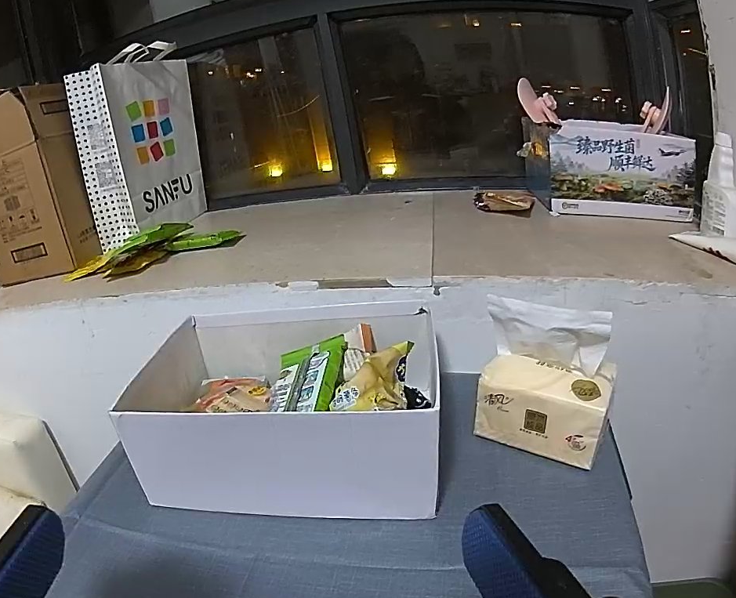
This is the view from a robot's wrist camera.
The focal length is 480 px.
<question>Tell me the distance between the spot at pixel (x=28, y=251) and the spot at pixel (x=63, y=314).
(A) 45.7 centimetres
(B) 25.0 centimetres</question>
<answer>B</answer>
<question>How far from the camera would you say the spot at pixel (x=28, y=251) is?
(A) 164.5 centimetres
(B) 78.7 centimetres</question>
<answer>B</answer>
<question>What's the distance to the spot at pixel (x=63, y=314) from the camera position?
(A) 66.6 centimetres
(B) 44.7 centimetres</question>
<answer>A</answer>
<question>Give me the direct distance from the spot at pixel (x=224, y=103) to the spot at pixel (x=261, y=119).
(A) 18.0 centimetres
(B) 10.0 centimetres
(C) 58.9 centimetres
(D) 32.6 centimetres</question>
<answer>B</answer>
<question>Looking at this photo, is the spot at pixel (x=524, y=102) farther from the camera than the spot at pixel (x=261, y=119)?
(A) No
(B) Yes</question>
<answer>A</answer>
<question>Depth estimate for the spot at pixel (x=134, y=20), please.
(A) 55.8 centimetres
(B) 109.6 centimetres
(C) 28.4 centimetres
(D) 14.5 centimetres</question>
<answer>B</answer>
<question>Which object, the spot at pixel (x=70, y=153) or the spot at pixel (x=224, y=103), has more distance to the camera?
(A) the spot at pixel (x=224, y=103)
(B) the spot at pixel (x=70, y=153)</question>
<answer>A</answer>
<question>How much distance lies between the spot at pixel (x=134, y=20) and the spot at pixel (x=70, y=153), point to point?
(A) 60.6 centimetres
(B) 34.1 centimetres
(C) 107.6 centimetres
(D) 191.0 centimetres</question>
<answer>A</answer>
